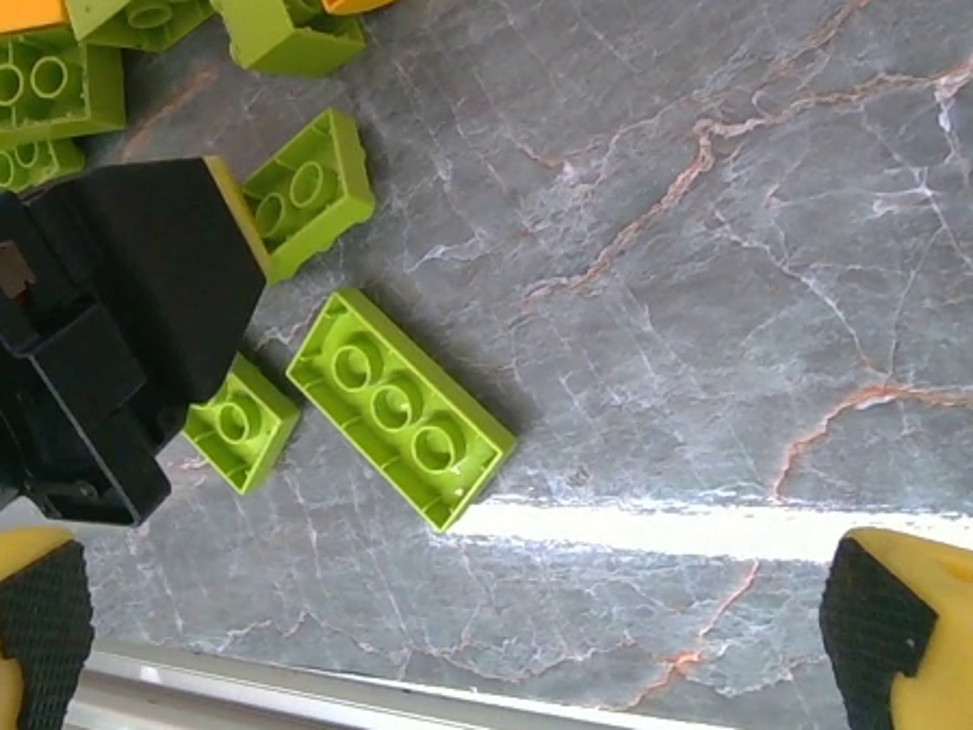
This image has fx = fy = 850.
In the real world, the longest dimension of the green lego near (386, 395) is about 0.06 metres.
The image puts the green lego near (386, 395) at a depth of 0.23 metres.
